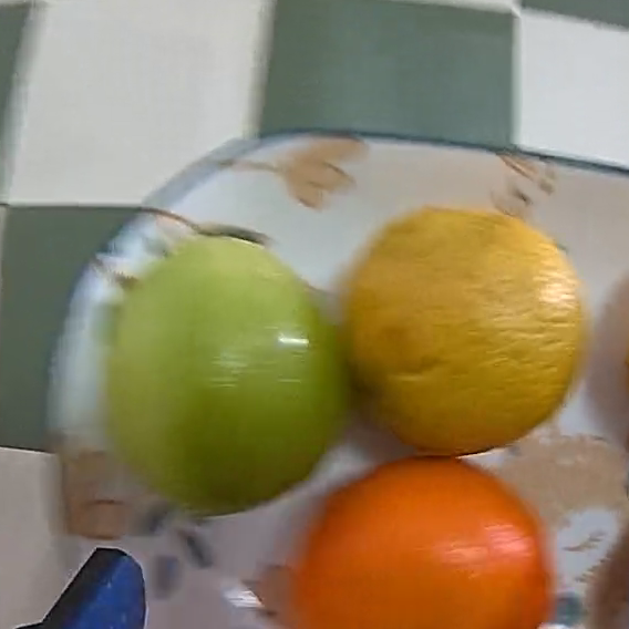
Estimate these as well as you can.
Which side of the yellow citrus fruit at (466,328), left or right, should a spoon go if it must sit between the yellow citrus fruit at (466,328) and the green apple in the picture?
Options: right | left
Answer: left
If the green apple were pushed directly away from the orange at (422,579), would it move to the left or right in the image?
Options: left | right
Answer: left
Looking at a transparency of this image from its reverse side, is the yellow citrus fruit at (466,328) to the right or left?
Options: left | right
Answer: left
If a waterline drawn on the image rose steadily from its bottom edge, which of the yellow citrus fruit at (466,328) or the orange at (422,579) would it reach last?
Options: the yellow citrus fruit | the orange
Answer: the yellow citrus fruit
